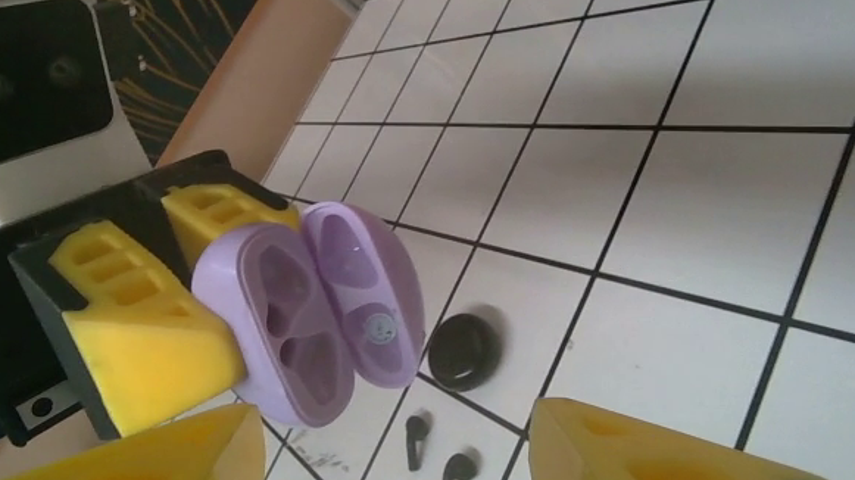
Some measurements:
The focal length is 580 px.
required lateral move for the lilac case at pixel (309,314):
Left.
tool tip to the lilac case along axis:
41 millimetres.
